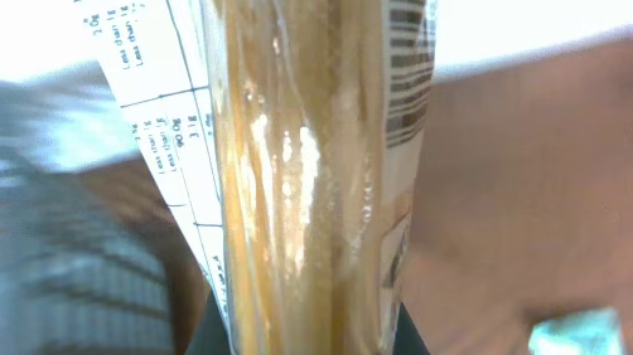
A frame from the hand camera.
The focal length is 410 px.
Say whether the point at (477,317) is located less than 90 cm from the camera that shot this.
yep

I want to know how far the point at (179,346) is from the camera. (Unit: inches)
17.5 in, roughly.

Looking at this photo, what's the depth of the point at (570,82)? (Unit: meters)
It's 0.508 m away.

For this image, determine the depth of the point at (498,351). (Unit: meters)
That's 0.406 m.

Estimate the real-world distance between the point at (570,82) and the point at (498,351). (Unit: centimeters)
Estimated: 33.9 cm.

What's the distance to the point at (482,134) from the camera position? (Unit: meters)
0.496 m.

